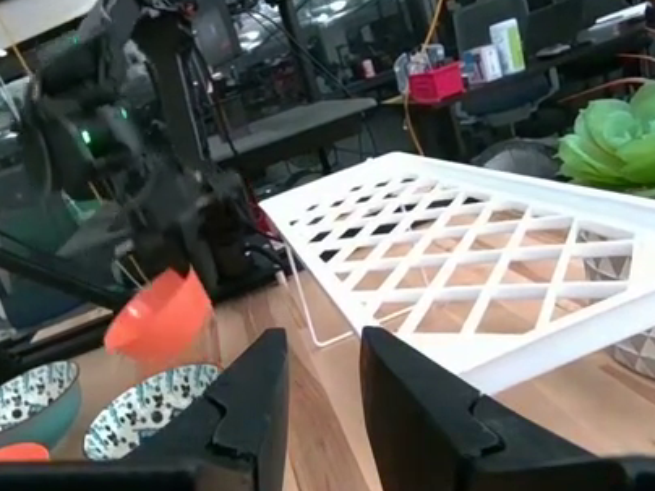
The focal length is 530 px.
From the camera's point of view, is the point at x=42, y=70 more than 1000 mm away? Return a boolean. False
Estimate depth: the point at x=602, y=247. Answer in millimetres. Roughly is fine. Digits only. 224
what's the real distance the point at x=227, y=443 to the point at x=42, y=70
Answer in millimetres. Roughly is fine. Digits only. 514
